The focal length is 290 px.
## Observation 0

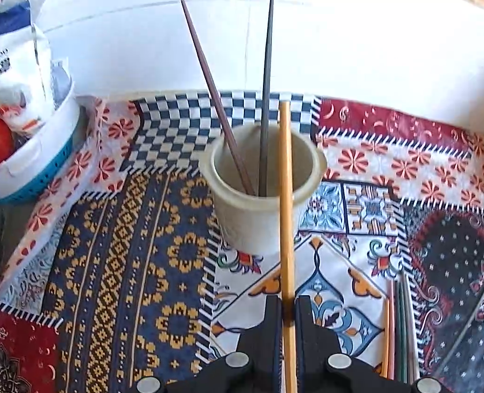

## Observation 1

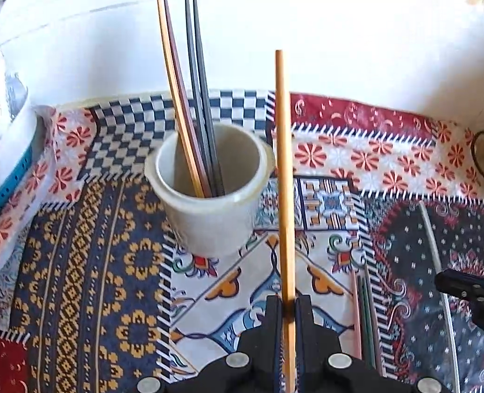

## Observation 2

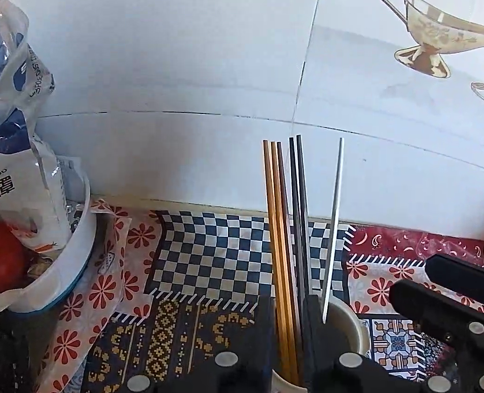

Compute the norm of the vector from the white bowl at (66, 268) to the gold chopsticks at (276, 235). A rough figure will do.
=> Roughly 21 centimeters in a straight line.
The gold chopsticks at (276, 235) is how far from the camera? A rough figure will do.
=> 20 centimeters from the camera.
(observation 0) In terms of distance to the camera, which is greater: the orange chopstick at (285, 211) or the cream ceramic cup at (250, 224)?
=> It's the cream ceramic cup.
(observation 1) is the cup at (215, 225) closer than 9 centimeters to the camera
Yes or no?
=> no
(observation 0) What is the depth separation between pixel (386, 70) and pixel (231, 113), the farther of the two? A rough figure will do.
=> The gap is 7 centimeters.
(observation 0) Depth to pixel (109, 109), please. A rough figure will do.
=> Estimated at 38 centimeters.
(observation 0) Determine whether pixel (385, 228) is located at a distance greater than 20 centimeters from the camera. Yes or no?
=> yes
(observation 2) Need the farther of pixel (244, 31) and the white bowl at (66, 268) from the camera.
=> Farther: the white bowl at (66, 268)
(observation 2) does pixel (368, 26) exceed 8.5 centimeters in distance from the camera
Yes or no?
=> yes
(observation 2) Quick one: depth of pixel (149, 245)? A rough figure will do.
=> Somewhere near 36 centimeters.
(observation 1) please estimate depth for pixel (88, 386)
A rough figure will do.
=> I'd estimate 19 centimeters.
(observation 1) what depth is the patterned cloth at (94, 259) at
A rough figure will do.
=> I'd estimate 26 centimeters.
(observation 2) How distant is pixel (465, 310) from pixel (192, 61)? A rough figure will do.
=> I get 26 centimeters.
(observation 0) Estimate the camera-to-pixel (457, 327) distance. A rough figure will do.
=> 21 centimeters or so.
